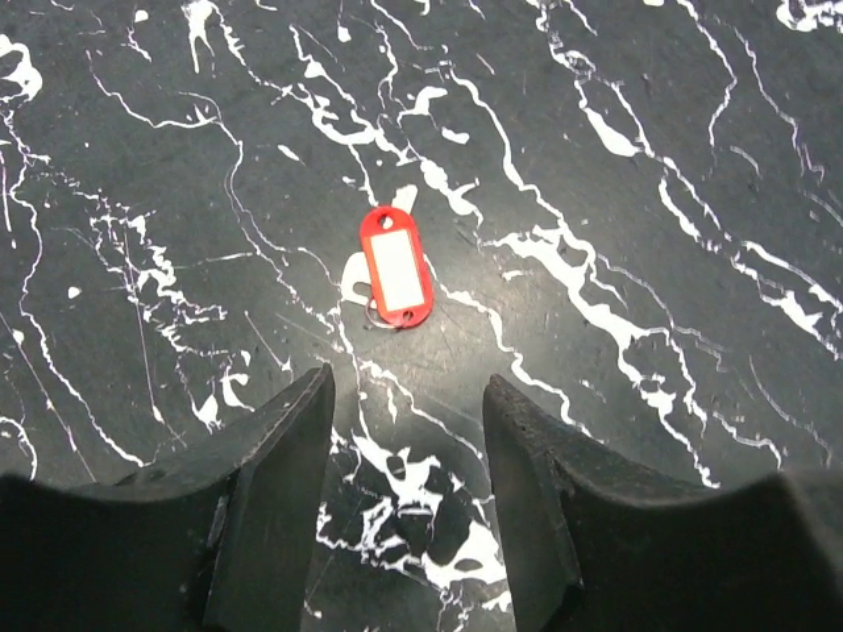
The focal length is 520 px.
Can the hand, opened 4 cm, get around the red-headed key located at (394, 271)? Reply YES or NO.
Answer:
YES
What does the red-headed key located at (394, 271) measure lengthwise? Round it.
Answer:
5 cm
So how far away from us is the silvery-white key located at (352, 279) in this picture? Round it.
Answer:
20 cm
